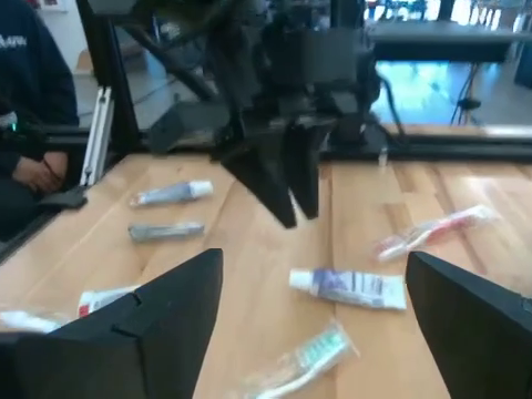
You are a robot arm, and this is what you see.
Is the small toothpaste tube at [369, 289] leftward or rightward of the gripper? right
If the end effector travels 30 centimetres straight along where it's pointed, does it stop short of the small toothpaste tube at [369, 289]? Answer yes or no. no
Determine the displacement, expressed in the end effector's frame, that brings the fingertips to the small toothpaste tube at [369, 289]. 5.9 centimetres right; 12.3 centimetres down; 16.7 centimetres forward
